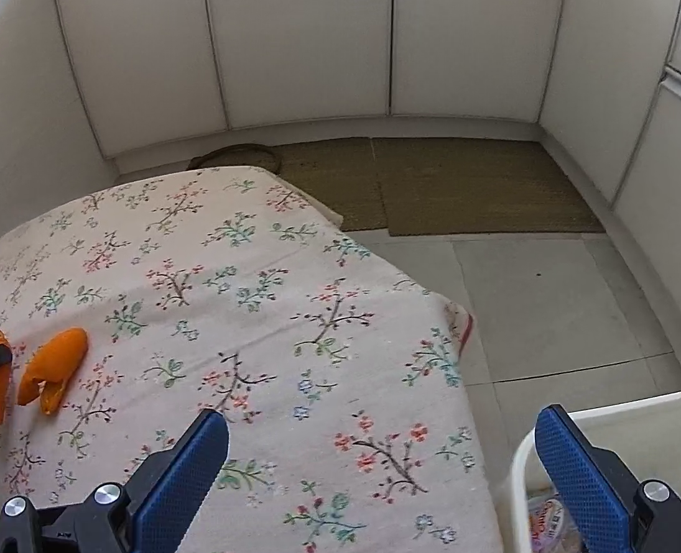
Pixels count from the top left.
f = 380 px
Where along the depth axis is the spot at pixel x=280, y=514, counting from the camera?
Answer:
About 7.1 inches.
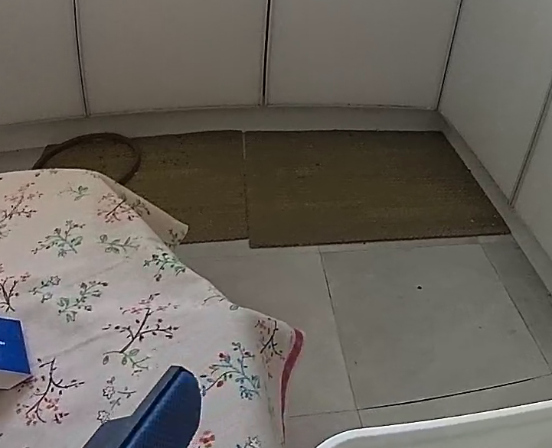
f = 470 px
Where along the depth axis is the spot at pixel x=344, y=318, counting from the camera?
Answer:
About 26.5 inches.
